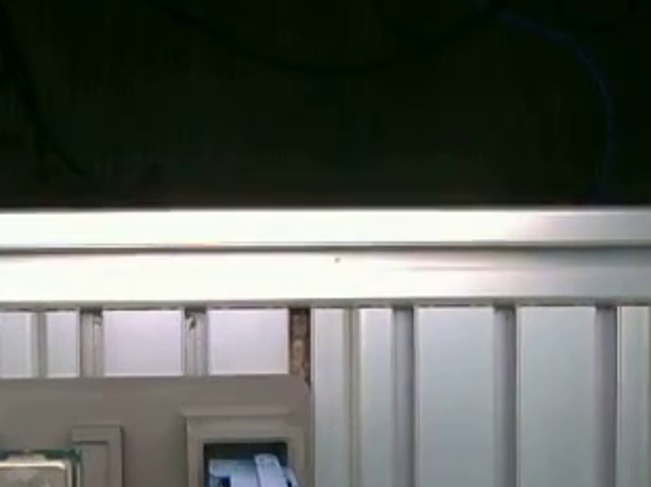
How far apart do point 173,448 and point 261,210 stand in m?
0.095

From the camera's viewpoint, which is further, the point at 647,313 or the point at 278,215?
the point at 647,313

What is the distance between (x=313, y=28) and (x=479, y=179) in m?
0.313

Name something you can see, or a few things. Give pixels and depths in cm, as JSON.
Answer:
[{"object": "grey tray", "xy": [139, 410], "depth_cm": 29.5}]

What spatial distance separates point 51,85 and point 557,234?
3.064ft

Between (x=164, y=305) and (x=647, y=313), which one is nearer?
(x=164, y=305)

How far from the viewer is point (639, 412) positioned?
0.339 m

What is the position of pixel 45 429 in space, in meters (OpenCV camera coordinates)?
(-0.101, 0.067, 0.285)

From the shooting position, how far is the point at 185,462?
29.5 centimetres

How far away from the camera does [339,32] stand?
1194 mm

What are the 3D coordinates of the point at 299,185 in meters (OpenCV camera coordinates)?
(-0.039, -0.078, 1.174)

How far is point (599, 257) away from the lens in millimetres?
340

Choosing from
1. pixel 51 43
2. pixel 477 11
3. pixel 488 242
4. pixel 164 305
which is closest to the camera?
pixel 164 305

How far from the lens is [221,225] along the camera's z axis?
12.44 inches

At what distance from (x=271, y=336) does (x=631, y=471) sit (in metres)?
0.150

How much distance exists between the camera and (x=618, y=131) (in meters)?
1.258

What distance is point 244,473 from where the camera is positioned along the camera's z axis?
0.235m

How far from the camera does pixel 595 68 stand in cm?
125.6
